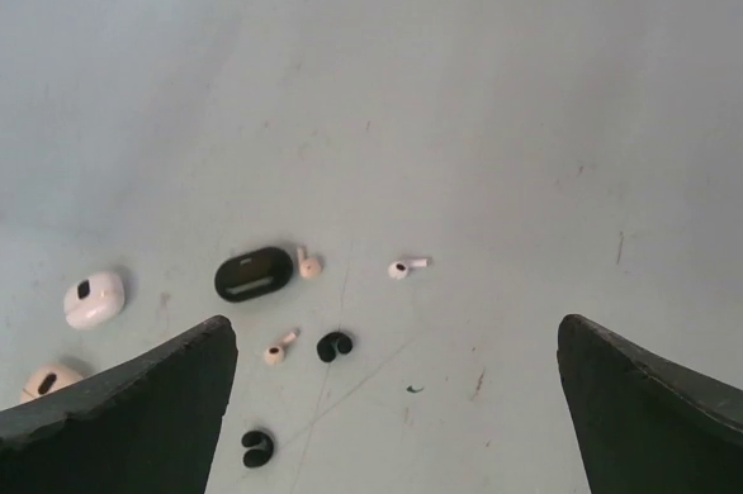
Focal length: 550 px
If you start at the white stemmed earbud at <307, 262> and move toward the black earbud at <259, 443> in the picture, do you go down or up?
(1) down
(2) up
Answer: (1) down
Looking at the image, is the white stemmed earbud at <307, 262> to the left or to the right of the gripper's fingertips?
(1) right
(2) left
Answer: (2) left
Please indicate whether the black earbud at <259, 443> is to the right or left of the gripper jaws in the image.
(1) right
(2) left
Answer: (2) left
